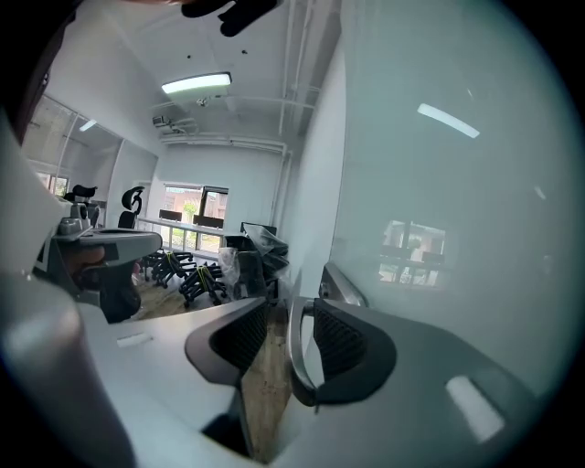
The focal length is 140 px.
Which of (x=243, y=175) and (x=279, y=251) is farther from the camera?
(x=243, y=175)

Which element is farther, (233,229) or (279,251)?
(233,229)

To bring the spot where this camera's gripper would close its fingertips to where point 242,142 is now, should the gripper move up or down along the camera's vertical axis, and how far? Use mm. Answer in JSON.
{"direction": "up", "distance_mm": 2197}

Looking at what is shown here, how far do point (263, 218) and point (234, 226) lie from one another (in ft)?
2.456

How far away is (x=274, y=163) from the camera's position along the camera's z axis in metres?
3.167

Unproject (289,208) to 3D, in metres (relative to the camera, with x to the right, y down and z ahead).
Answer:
(-0.014, -0.573, 3.263)

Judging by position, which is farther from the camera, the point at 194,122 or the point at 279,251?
the point at 194,122

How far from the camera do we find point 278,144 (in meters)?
2.789

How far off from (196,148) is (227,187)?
1.514m

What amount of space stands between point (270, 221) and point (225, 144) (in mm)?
2232

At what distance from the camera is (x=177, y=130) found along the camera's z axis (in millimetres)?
2582

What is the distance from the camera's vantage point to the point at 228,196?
3178 mm

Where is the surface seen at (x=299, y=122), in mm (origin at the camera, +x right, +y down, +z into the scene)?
(208, -2432, 2547)

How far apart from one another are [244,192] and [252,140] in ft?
4.043

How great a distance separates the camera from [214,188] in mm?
3241

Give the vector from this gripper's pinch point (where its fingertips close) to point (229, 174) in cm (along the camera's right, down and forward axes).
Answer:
(-148.9, -151.8, 302.8)

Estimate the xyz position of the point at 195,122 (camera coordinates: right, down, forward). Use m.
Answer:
(-2.355, -2.736, 2.475)

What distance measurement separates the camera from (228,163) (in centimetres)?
309.7

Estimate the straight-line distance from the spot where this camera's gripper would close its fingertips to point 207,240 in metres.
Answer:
3.744

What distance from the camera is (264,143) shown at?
2867 mm

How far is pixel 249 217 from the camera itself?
3.240 meters

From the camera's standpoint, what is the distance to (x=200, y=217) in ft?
10.106

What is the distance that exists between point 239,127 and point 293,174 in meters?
1.853

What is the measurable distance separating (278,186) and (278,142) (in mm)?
1007
